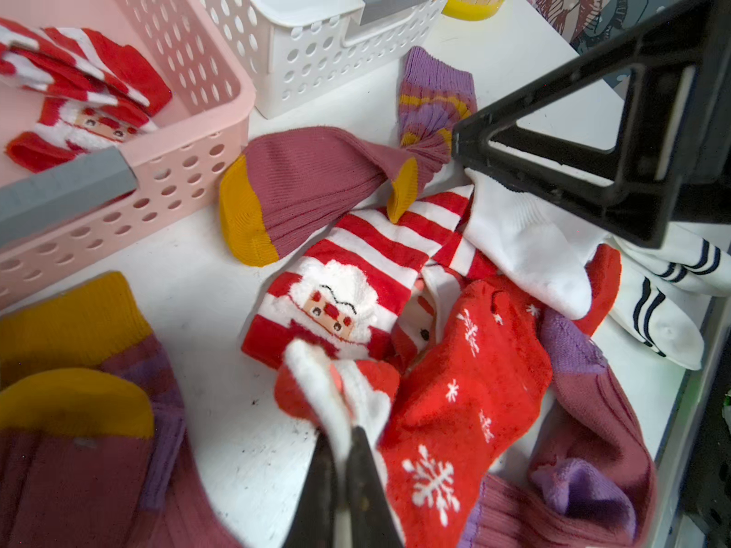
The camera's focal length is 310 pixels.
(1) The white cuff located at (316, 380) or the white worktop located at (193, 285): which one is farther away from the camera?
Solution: Probably the white worktop.
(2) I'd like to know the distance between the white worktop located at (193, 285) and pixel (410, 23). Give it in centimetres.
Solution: Around 26.1 cm.
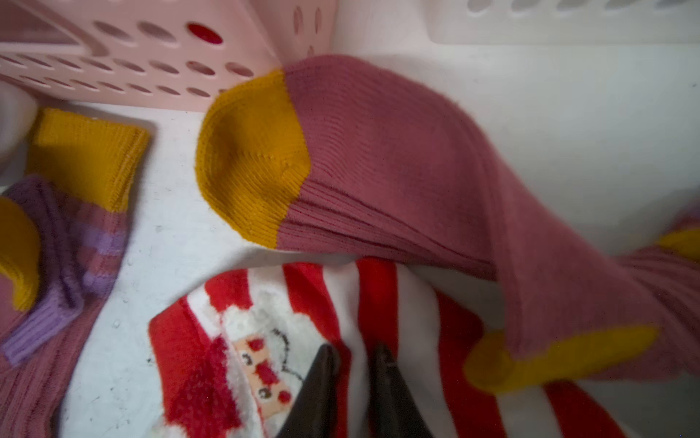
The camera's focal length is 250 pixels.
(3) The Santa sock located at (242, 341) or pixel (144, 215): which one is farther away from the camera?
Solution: Probably pixel (144, 215).
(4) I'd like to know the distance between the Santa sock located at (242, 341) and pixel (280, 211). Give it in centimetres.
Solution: Around 4.9 cm.
